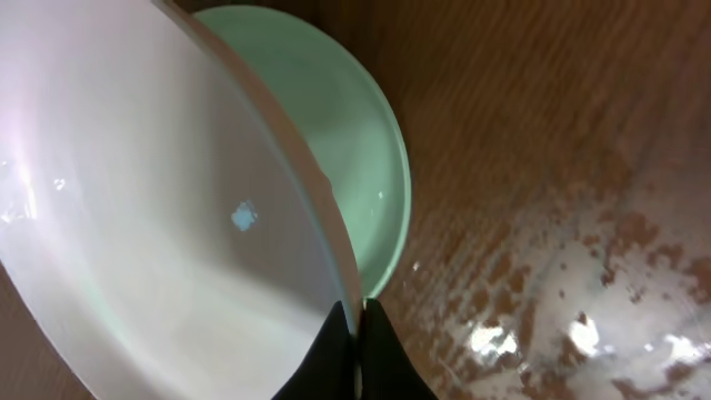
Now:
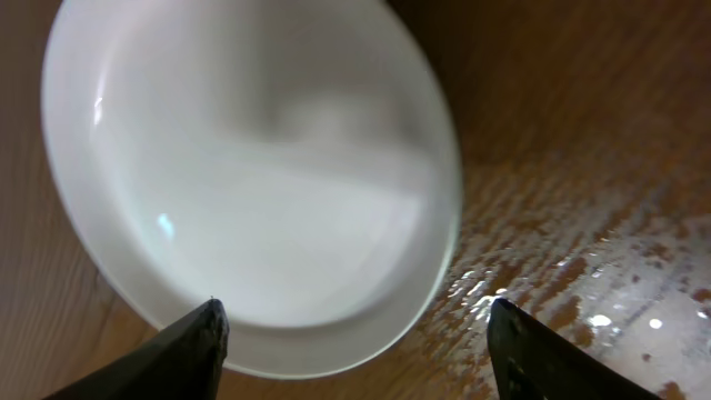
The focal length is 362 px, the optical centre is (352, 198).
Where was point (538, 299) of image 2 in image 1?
[480, 259]
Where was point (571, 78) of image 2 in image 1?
[480, 94]
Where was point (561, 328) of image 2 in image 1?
[499, 280]
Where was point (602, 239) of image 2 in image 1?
[517, 207]
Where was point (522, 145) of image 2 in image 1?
[454, 143]
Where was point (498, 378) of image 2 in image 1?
on the gripper
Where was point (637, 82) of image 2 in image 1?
[522, 95]
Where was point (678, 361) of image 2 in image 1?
[582, 295]
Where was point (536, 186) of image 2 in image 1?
[467, 172]
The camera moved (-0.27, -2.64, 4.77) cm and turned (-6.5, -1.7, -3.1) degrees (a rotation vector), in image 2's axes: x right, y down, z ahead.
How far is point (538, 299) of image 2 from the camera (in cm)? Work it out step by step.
Same point in image 1: (480, 259)
Lens distortion: small
With the camera's turn undone = (480, 259) rotated by (6.5, 1.7, 3.1) degrees = (488, 225)
Disparity in y = 225 - 299 = -74 px
Pixels from centre = 225 - 198 = 27 px
Depth = (focal length * move down - pixels from centre * move ahead) / disparity = (362 * (-2.64) - 27 * 4.77) / (-74) = (-955.68 - 128.79) / (-74) = -1084.47 / (-74) = 14.7 cm
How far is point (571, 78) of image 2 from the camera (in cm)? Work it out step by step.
Same point in image 1: (480, 94)
Lens distortion: small
With the camera's turn undone = (480, 94) rotated by (6.5, 1.7, 3.1) degrees = (504, 54)
Disparity in x = 504 - 571 = -67 px
Pixels from centre = 504 - 352 = 152 px
Depth = (focal length * move right - pixels from centre * move ahead) / disparity = (362 * (-0.27) - 152 * 4.77) / (-67) = (-97.74 - 725.04) / (-67) = -822.78 / (-67) = 12.3 cm
